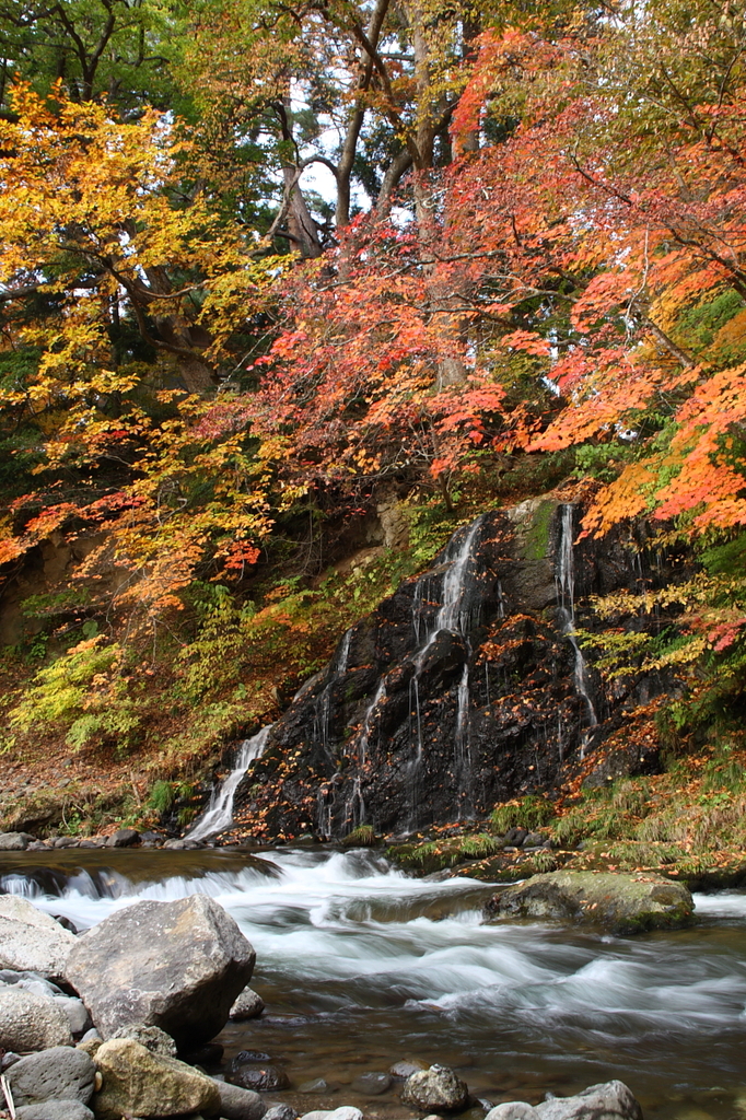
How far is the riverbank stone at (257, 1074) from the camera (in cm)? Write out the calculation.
Edge pixels: (225, 1078), (289, 1081)
Real size: about 30.9 cm
Size in the image = sqrt((289 - 225)^2 + (1081 - 1078)^2) = 64 px
Focal length: about 760 px
Depth = focal length * real size / size in the image = 760 * 30.9 / 64 = 366.9 cm
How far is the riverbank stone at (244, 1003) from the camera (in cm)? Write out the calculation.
Edge pixels: (254, 991), (232, 1020)
Real size: about 22.6 cm
Size in the image = sqrt((254 - 232)^2 + (1020 - 991)^2) = 36 px
Depth = focal length * real size / size in the image = 760 * 22.6 / 36 = 477.1 cm
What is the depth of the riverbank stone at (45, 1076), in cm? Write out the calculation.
Edge pixels: (4, 1074), (95, 1071)
Real size: about 37.1 cm
Size in the image = sqrt((95 - 4)^2 + (1074 - 1071)^2) = 91 px
Depth = focal length * real size / size in the image = 760 * 37.1 / 91 = 309.8 cm
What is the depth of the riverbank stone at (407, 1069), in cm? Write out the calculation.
Edge pixels: (391, 1075), (423, 1060)
Real size: about 17.4 cm
Size in the image = sqrt((423 - 391)^2 + (1075 - 1060)^2) = 35 px
Depth = focal length * real size / size in the image = 760 * 17.4 / 35 = 377.8 cm
